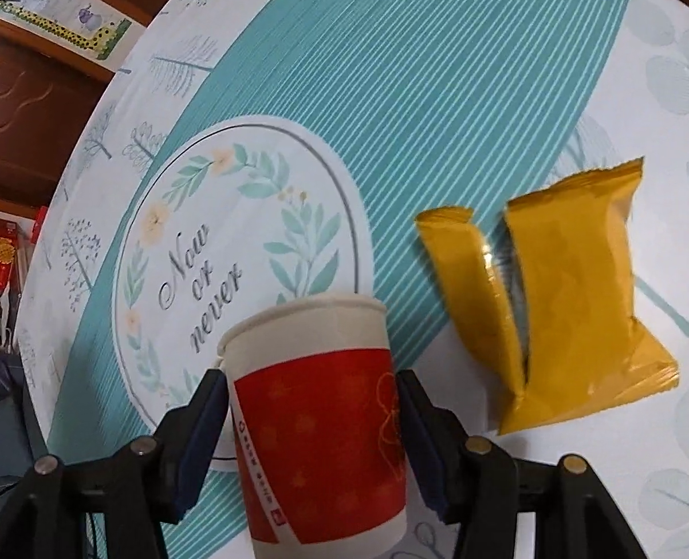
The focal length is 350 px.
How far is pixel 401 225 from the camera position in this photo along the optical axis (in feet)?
0.414

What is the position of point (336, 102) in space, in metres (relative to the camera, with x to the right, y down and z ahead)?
(-0.002, -0.082, 0.147)

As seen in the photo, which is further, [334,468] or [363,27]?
[363,27]

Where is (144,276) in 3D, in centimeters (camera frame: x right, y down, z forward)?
(-12.4, -0.2, 19.3)

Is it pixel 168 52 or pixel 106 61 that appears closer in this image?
pixel 168 52

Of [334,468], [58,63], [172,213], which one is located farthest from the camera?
[58,63]

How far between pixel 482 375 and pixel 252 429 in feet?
0.243

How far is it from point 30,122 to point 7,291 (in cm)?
91.4

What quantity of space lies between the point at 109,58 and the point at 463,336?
194.4 cm

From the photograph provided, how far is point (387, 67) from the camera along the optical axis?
0.138 meters

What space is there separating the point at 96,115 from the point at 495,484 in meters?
0.465

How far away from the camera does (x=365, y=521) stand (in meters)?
0.080

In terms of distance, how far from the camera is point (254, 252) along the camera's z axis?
154mm

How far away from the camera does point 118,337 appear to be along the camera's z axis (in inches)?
7.86

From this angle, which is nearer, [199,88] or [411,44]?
[411,44]

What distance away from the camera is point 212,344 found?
158 millimetres

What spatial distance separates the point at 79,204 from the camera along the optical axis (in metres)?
0.271

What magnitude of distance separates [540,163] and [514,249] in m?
0.034

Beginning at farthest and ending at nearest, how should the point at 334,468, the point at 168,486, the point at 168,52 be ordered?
the point at 168,52 → the point at 334,468 → the point at 168,486

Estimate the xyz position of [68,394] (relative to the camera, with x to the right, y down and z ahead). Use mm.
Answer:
(-253, 108, 237)

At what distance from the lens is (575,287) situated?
79mm

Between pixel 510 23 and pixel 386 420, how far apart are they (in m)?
0.170

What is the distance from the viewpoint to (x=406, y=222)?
12.6cm
